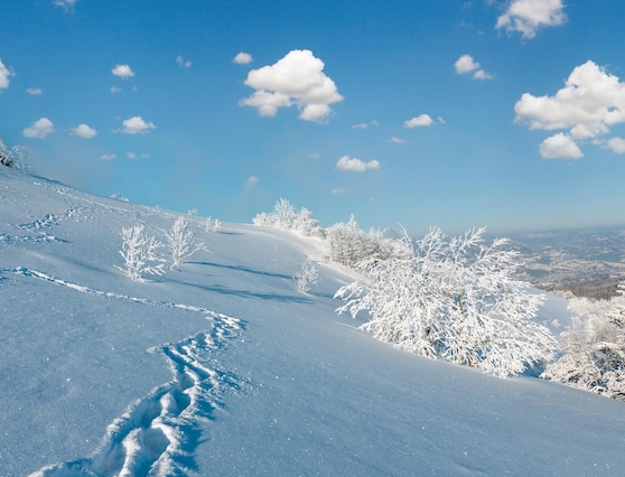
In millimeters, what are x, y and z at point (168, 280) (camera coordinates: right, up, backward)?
(-4926, -1445, -13615)

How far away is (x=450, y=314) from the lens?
12.6m

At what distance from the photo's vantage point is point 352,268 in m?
41.1

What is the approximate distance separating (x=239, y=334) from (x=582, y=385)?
12413 mm

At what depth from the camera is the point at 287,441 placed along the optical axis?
4118mm

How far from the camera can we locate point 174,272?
50.3 feet

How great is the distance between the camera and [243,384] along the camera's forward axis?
5.49 m

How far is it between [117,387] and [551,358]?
41.1ft

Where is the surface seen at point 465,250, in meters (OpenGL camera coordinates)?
(5.04, -0.40, -13.44)

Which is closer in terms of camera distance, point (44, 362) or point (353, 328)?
point (44, 362)

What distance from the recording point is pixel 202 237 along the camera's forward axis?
27.3 metres

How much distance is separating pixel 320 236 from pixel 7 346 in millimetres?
47804

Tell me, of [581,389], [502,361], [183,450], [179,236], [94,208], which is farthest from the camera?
[94,208]

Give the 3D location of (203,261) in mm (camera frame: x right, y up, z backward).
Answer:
(-5572, -1183, -20343)

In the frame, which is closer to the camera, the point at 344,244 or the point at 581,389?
the point at 581,389

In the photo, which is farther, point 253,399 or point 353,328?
point 353,328

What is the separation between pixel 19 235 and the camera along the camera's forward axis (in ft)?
43.0

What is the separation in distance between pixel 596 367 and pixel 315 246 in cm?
3212

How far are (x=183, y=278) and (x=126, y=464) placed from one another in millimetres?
12107

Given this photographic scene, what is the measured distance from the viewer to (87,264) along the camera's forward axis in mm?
12425

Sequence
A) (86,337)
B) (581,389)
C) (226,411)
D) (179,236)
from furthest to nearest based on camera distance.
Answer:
(179,236), (581,389), (86,337), (226,411)

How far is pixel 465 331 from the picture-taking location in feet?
39.9

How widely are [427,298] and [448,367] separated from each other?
247cm
